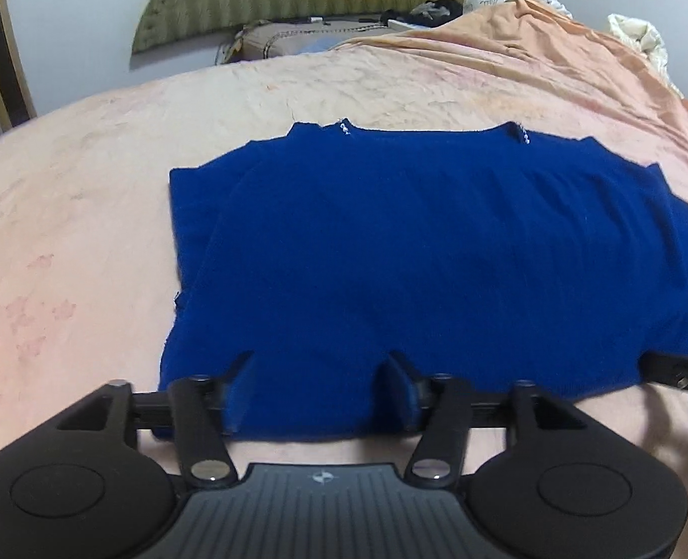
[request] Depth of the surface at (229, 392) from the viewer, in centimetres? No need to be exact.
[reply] 10 cm
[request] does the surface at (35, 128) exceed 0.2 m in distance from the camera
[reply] yes
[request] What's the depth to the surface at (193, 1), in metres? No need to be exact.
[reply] 0.96 m
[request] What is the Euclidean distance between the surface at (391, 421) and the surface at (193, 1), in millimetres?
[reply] 1409 mm
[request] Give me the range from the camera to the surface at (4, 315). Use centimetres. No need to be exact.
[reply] 18 cm
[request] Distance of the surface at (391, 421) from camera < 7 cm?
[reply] no
